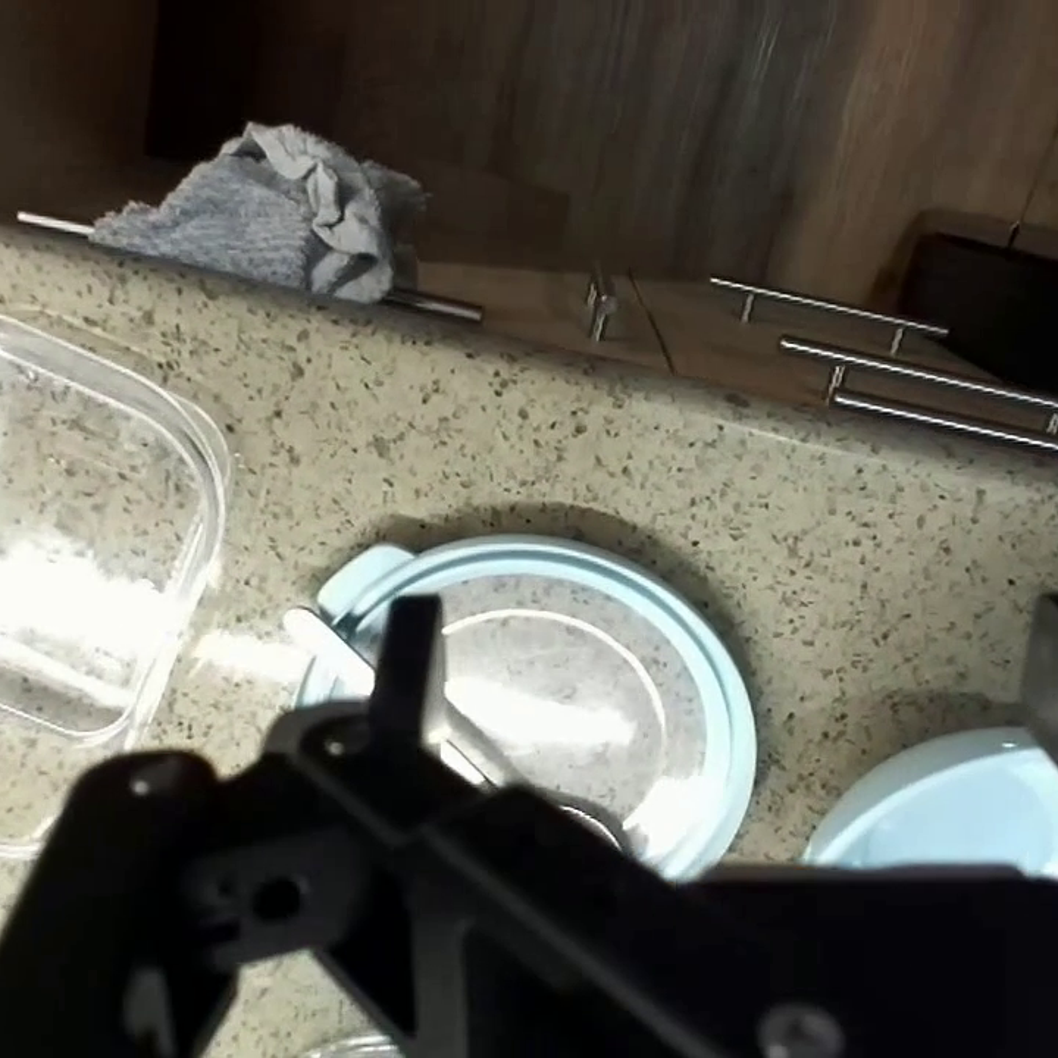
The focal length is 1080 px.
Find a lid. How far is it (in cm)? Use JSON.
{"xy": [597, 685], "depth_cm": 43.8}
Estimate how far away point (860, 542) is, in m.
0.42
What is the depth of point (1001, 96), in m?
1.14
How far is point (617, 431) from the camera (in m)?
0.40
